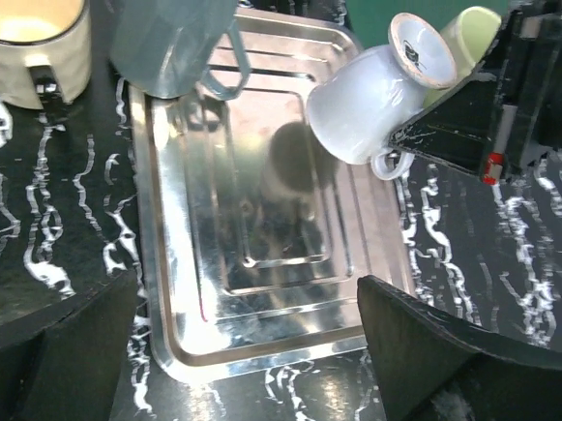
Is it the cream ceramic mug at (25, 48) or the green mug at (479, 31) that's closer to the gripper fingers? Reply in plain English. The cream ceramic mug is nearer.
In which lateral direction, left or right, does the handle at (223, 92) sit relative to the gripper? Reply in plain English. That's left.
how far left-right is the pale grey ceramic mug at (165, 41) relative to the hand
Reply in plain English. 2.5 inches to the left, approximately.
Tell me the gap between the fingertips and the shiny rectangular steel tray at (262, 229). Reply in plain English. Estimated at 7.8 inches.
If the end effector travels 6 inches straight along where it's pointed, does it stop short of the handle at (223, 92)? yes
